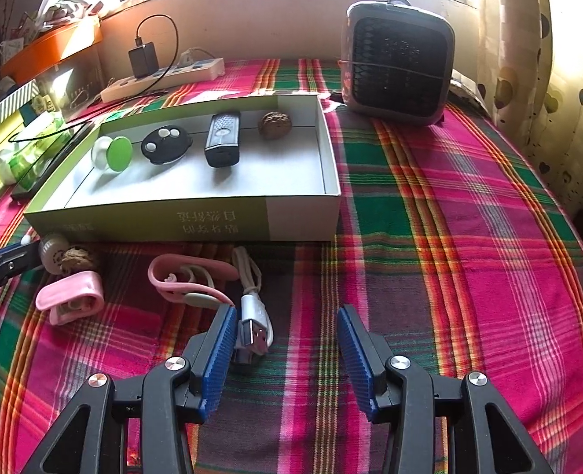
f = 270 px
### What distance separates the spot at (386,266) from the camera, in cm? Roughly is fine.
about 15 cm

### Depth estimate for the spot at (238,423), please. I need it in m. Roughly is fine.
about 0.10 m

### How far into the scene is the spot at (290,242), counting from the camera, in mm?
about 162 mm

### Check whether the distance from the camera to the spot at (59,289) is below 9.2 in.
yes

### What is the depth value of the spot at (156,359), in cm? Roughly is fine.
about 11 cm

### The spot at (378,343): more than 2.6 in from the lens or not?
yes

